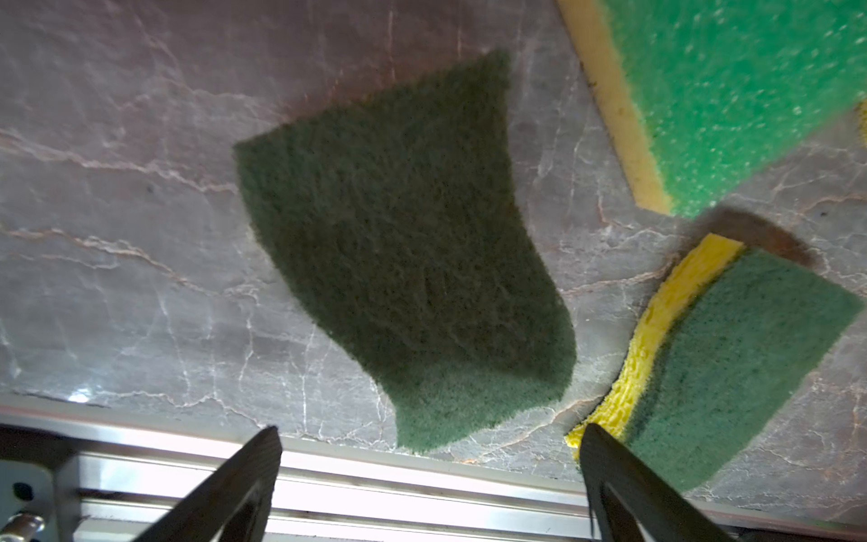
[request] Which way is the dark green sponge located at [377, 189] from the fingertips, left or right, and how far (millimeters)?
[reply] left: 13 mm
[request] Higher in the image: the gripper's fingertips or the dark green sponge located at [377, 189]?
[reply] the dark green sponge located at [377, 189]
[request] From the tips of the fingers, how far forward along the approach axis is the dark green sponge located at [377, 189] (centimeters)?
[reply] 1.3 cm
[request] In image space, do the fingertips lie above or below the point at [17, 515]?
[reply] above
